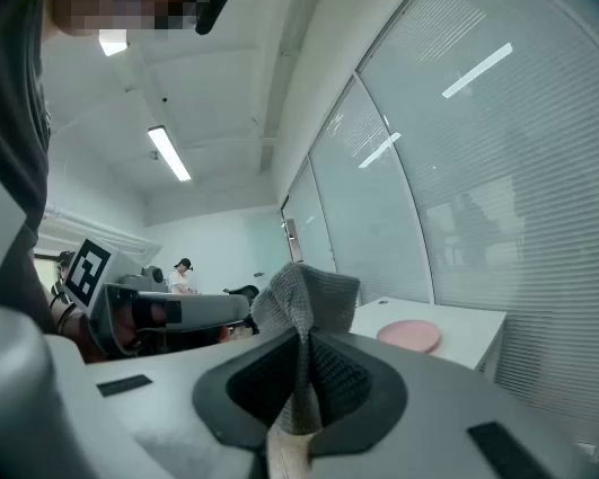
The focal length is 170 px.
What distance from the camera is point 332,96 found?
1231 mm

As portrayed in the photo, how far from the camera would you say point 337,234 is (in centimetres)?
162.1

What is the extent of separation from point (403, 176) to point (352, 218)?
0.580 m

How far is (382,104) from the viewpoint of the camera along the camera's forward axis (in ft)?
2.651

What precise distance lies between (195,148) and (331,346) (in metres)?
3.410

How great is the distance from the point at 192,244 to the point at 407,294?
3544mm

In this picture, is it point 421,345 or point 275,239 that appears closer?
point 421,345

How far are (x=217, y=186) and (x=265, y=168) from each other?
114.2 cm

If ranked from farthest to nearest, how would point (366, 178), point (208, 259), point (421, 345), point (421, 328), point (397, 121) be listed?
point (208, 259) > point (366, 178) > point (397, 121) > point (421, 328) > point (421, 345)

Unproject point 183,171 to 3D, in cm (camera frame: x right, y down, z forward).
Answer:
(-176.3, -101.8, 222.4)

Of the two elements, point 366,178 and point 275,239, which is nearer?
point 366,178

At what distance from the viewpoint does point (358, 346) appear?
7.2 cm

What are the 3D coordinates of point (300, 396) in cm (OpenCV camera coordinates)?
(0.0, 10.4, 8.9)

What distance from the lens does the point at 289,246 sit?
342.9cm

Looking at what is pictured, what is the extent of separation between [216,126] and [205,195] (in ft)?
4.889

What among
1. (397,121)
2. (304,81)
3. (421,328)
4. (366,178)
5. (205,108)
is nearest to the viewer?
(421,328)

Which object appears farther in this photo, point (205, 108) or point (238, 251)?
point (238, 251)

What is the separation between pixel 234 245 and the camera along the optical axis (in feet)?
10.633

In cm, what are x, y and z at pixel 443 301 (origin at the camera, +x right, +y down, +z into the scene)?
(74.5, 32.4, 68.9)

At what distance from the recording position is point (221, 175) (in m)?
3.470

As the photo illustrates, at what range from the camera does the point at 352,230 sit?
138.4 cm

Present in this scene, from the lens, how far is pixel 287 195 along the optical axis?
298.4cm

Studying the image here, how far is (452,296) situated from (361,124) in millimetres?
1214
